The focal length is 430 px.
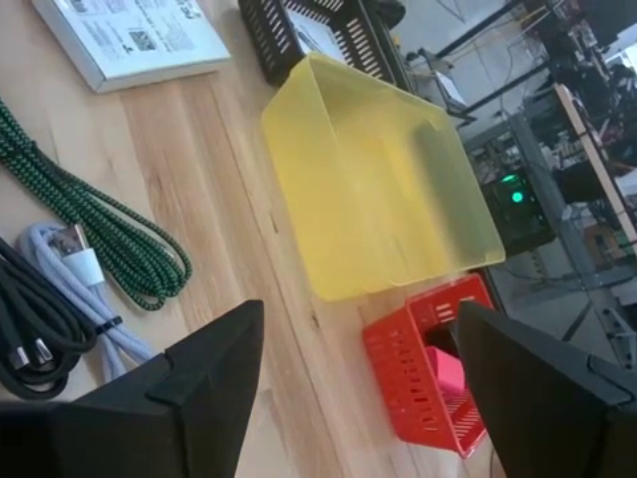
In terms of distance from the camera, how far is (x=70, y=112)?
237mm

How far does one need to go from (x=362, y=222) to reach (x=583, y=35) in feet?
9.460

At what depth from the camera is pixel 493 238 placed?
46.5 centimetres

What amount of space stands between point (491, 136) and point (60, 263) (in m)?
3.149

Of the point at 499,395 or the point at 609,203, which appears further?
the point at 609,203

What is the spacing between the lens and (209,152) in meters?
0.301

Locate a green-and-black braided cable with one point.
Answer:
(53, 199)

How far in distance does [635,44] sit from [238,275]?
3.584 m

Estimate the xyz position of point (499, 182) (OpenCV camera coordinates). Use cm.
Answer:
(113.1, -35.3, 267.8)

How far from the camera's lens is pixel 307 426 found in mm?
274

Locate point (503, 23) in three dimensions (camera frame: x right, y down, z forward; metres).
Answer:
(1.267, -1.477, 2.925)

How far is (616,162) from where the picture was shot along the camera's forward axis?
99.42 inches

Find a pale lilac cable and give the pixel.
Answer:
(81, 287)

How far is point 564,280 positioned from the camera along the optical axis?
9.296 ft

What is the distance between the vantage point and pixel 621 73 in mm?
2667

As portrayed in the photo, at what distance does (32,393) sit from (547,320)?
3560 mm

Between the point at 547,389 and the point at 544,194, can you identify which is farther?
the point at 544,194

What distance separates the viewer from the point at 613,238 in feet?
8.399

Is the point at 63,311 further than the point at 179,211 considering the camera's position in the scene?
No
